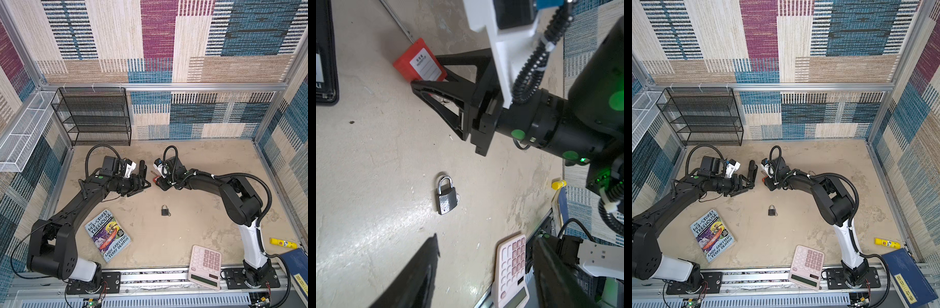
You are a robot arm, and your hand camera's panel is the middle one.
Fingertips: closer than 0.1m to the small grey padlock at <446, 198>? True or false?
false
